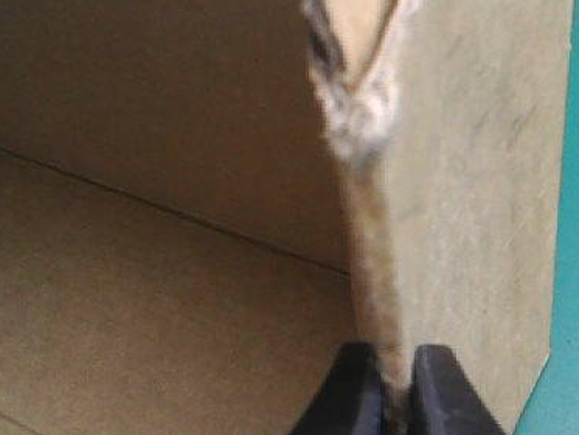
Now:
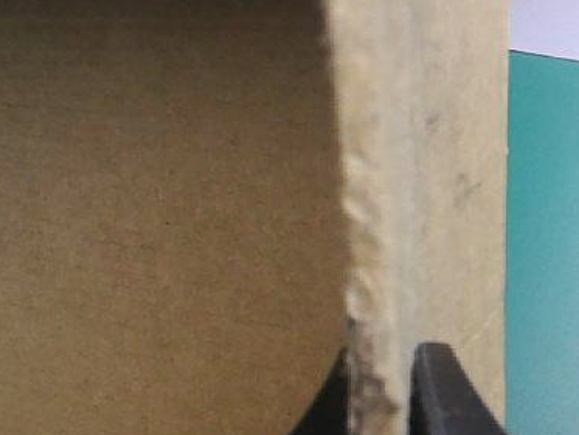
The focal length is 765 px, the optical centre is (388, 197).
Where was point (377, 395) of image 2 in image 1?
moved
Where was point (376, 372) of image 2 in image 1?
moved
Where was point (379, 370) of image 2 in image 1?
moved
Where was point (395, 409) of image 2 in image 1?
moved
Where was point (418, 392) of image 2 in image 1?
on the gripper
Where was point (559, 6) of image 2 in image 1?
out of view
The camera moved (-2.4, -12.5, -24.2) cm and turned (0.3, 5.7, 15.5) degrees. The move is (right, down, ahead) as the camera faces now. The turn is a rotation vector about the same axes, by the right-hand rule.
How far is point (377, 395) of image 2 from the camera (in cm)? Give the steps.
Match in image 1: it moved, so can't triangulate
Estimated depth ≈ 9.6 cm
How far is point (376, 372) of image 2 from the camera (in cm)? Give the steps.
Match in image 1: it moved, so can't triangulate
Estimated depth ≈ 9.7 cm
